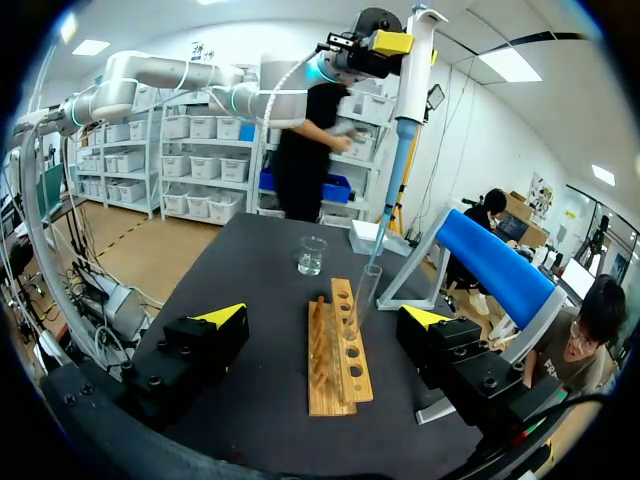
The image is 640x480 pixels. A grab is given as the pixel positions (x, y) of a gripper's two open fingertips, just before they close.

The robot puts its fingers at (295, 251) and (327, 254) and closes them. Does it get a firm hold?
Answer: Yes

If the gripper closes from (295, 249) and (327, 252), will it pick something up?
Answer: Yes

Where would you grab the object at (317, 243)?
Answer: [[294, 250], [328, 256]]

